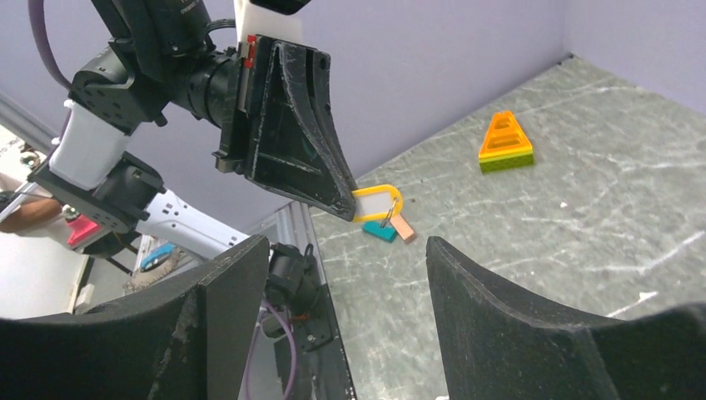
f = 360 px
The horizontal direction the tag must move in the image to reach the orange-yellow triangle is right.
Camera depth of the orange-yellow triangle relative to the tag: farther.
